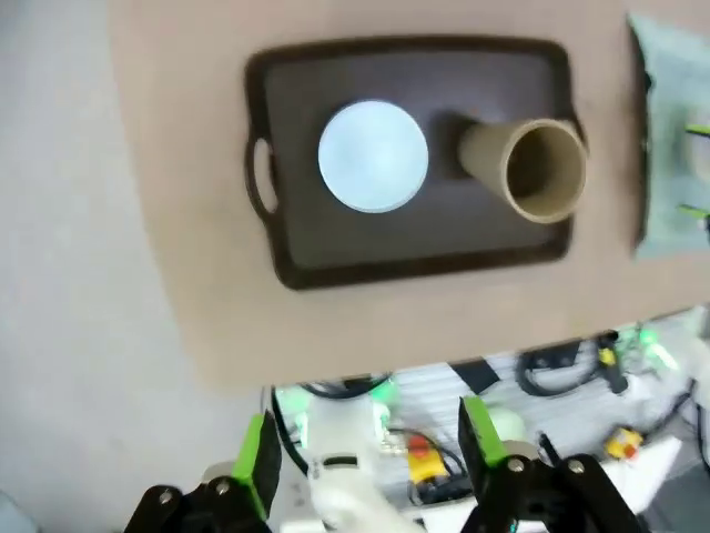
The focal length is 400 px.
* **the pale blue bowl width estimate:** 11.5 centimeters
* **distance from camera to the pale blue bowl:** 41.8 centimeters
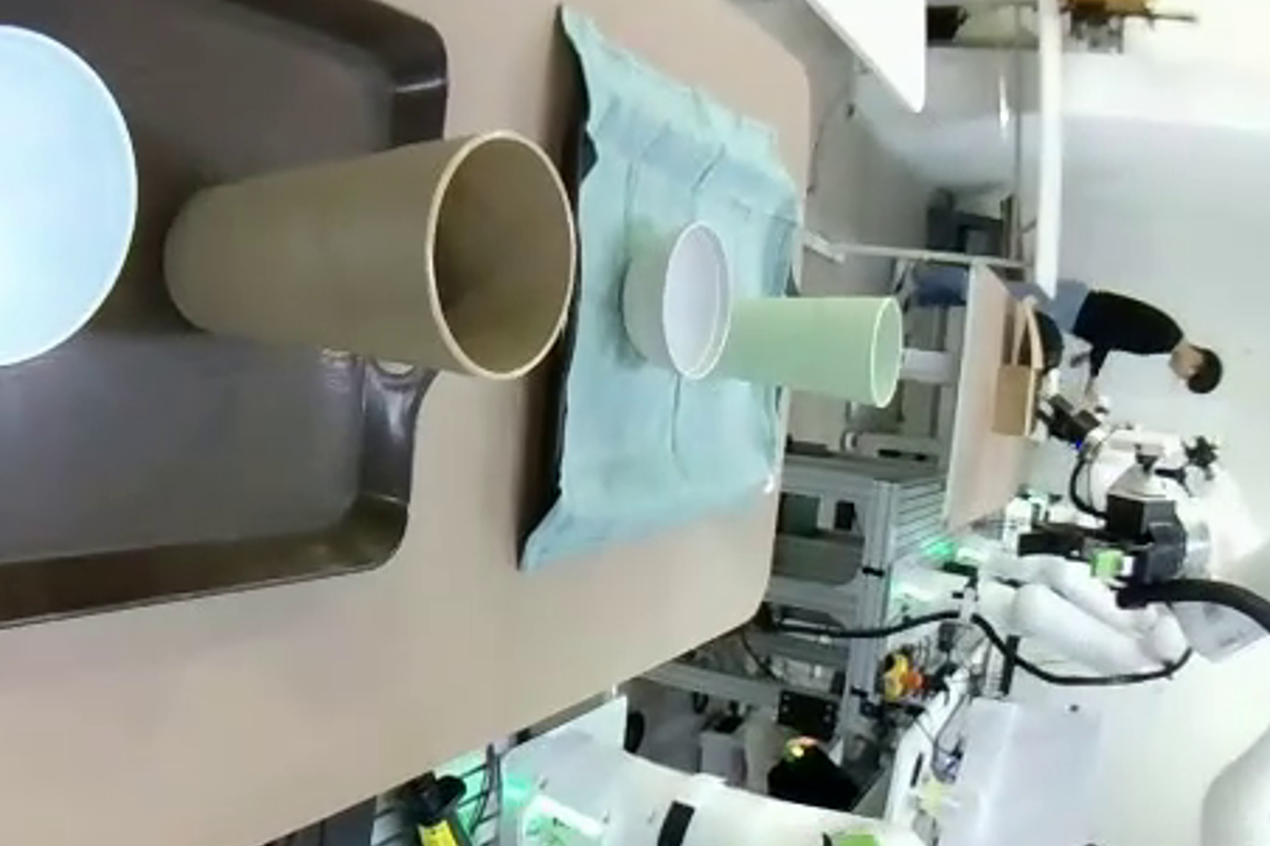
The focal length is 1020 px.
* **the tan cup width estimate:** 6.9 centimeters
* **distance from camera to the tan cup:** 35.3 centimeters
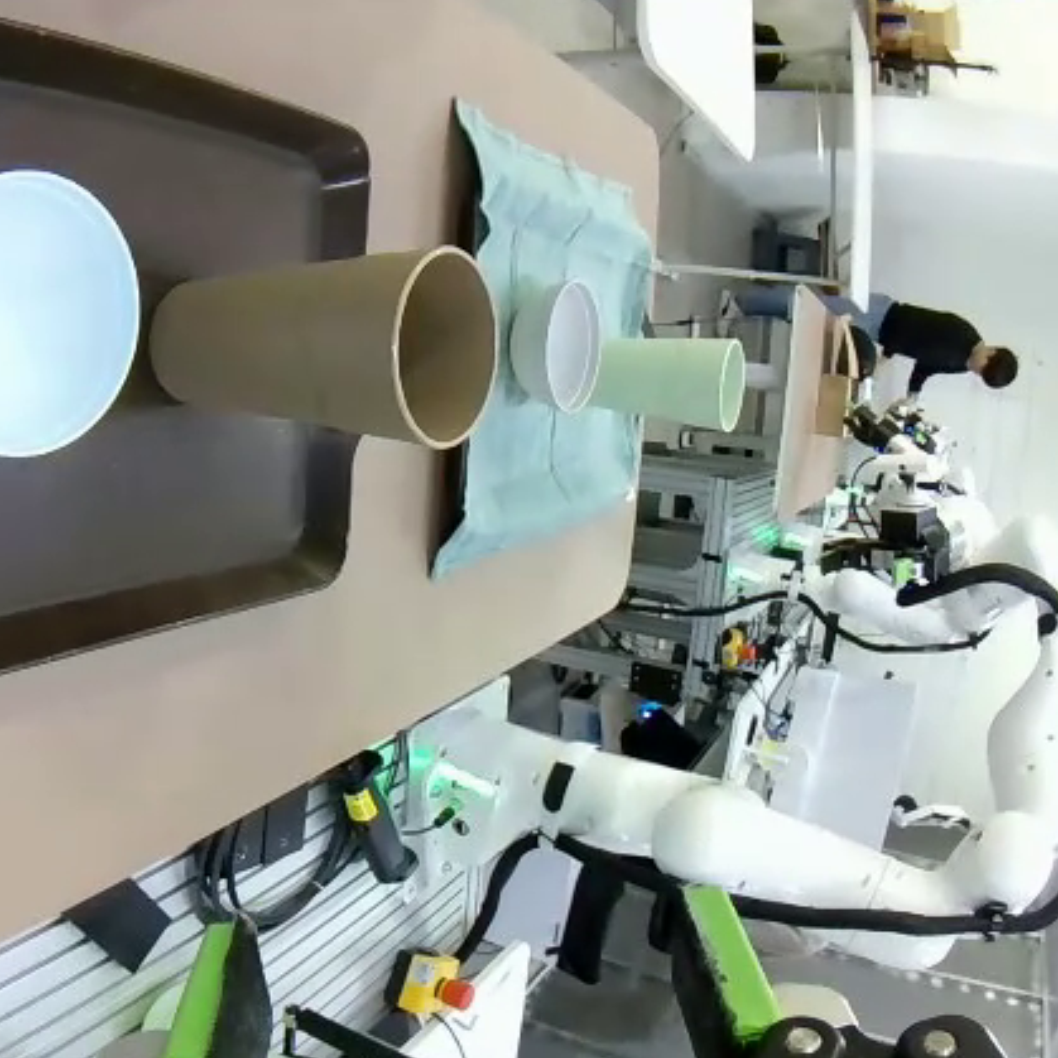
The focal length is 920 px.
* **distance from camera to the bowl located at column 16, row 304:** 33.3 centimeters
